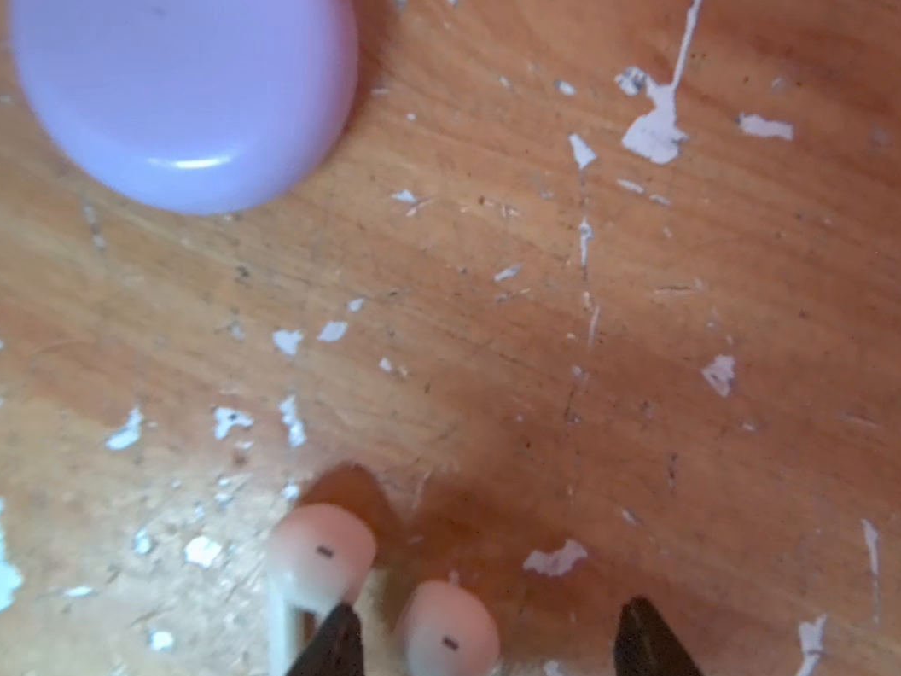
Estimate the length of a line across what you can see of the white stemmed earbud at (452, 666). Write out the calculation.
Physical span ~ 1.4 cm
Edges: (404, 658), (489, 672)
Span in pixels = sqrt((489 - 404)**2 + (672 - 658)**2) = 86 px
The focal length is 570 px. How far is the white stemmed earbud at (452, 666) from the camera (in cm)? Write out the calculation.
Distance from the camera = focal length * physical span / span in pixels = 570 * 1.4 / 86 = 9.3 cm
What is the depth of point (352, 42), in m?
0.090
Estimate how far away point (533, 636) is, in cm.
10.8
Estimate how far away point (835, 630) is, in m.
0.111
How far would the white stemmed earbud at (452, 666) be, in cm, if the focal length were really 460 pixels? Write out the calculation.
Distance from the camera = focal length * physical span / span in pixels = 460 * 1.4 / 86 = 7.5 cm
